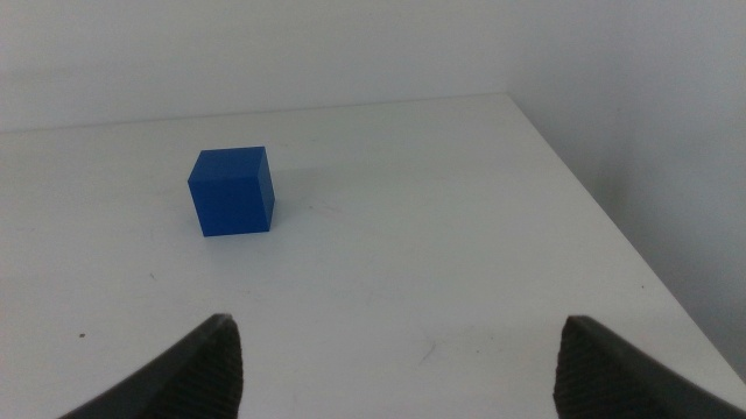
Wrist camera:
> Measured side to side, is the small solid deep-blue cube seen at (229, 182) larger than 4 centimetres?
yes
